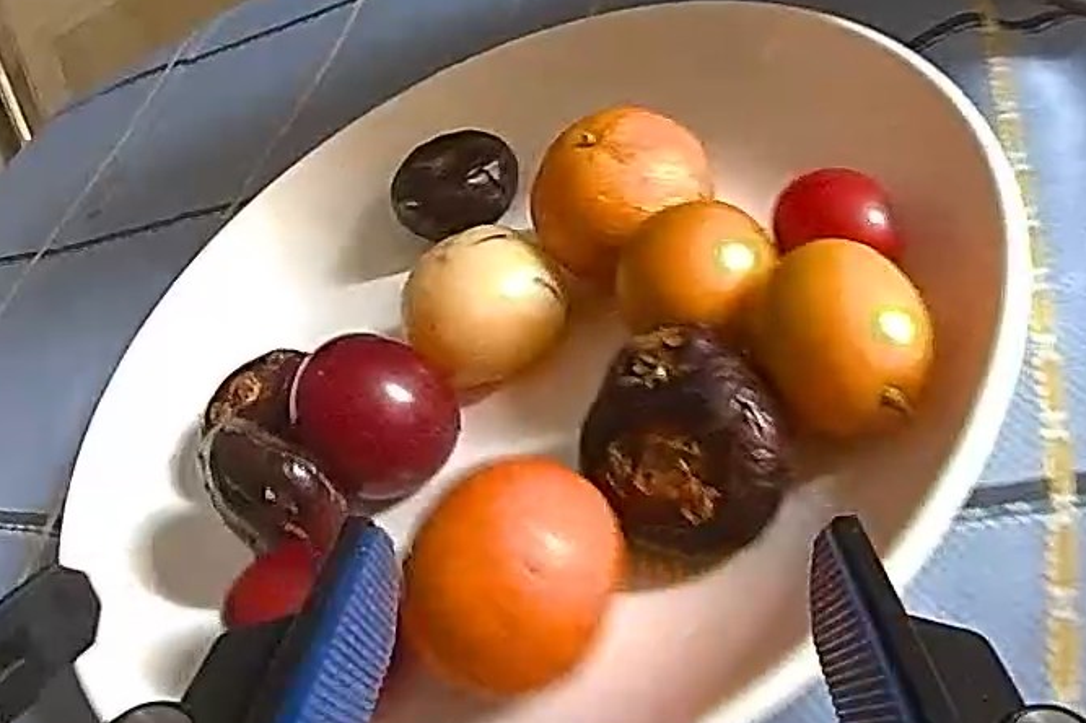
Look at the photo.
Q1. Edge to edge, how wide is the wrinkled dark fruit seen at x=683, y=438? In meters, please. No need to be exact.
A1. About 0.04 meters.

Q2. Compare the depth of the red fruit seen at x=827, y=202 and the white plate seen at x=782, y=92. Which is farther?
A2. The white plate.

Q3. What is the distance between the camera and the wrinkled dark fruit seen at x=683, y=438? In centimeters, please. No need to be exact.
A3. About 19 centimeters.

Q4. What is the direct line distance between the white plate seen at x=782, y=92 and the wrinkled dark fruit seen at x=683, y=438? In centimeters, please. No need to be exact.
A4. About 13 centimeters.

